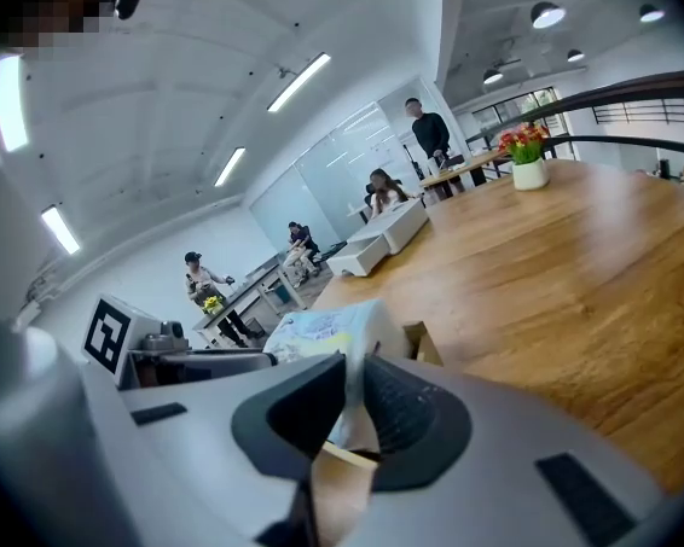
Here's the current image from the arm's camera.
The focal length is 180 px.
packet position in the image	323,331
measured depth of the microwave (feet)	Not visible.
